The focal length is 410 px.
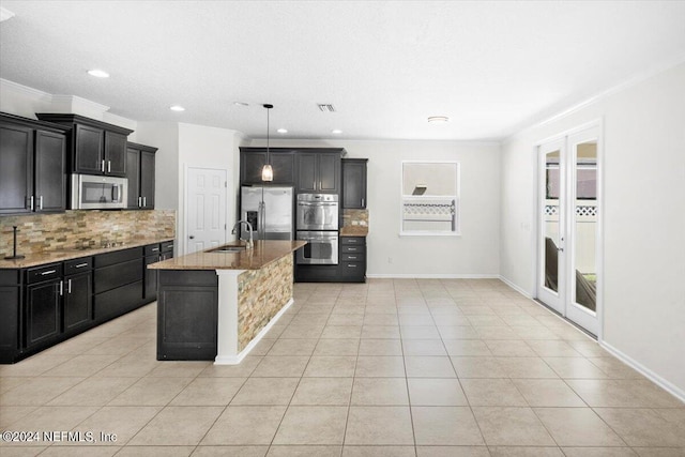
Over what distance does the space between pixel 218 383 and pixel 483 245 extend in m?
5.82

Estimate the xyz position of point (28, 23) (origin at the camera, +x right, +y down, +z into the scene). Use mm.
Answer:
(-2143, -1402, 2830)

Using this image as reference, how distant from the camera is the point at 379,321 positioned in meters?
4.88

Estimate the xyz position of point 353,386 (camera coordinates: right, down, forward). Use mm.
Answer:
(84, 1188, 3111)

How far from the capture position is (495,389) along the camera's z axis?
3.07 metres

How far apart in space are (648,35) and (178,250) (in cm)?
591

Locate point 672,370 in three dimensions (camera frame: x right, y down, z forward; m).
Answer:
(2.45, 1.06, 3.08)

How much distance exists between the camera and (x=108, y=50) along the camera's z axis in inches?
131

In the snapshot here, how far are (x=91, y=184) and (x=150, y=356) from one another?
7.15 ft

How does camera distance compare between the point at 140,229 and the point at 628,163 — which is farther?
the point at 140,229

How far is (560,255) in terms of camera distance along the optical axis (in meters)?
5.21

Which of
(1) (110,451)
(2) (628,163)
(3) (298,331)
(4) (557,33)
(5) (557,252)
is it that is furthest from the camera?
(5) (557,252)

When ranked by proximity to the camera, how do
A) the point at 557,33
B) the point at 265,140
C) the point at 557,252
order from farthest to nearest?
the point at 265,140 > the point at 557,252 > the point at 557,33

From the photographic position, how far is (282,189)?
22.7 feet

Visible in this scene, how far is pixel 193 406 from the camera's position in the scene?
280 cm

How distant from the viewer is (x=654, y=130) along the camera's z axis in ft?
11.0

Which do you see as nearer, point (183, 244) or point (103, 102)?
point (103, 102)

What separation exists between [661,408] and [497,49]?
2793mm

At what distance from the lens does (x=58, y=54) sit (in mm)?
3391

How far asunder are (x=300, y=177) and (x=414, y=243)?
8.04 ft

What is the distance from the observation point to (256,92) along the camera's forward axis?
4.50 meters

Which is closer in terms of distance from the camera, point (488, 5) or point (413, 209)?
point (488, 5)

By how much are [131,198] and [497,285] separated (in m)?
5.85
